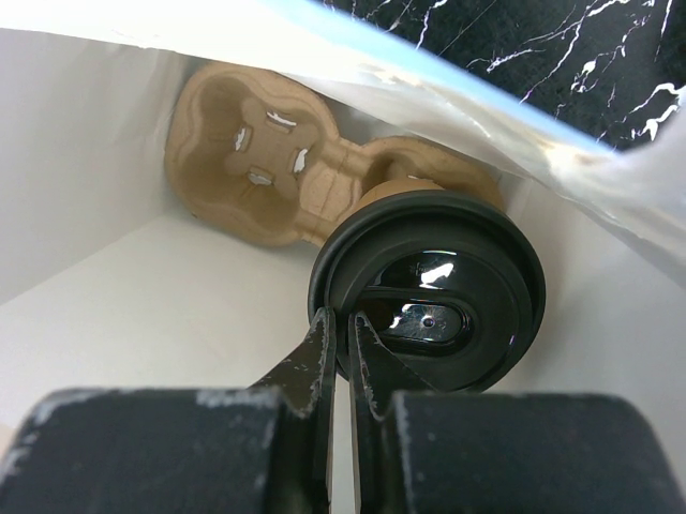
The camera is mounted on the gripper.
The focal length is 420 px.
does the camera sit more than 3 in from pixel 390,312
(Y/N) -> Y
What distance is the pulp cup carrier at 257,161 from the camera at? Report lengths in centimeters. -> It's 30.2 cm away.
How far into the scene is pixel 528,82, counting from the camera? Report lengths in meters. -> It's roughly 0.262 m from the lens.
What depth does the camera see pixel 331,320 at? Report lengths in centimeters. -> Depth: 12.7 cm.
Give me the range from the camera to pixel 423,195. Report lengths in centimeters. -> 14.0 cm, roughly.
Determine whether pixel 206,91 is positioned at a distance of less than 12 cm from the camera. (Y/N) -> N
